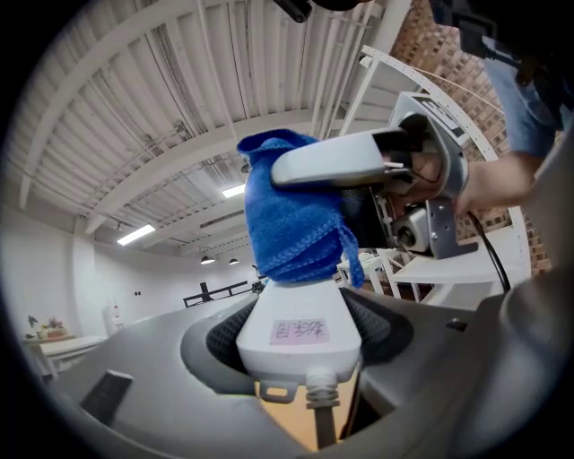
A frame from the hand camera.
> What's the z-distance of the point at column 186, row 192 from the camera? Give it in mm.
approx. 2135 millimeters
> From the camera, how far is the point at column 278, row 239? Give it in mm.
approx. 100 millimeters
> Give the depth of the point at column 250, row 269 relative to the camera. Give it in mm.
approx. 4122 millimeters
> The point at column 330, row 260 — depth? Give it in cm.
approx. 8.9 centimeters
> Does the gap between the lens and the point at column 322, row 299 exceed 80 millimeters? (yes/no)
no
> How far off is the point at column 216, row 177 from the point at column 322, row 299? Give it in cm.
approx. 276.2 centimeters
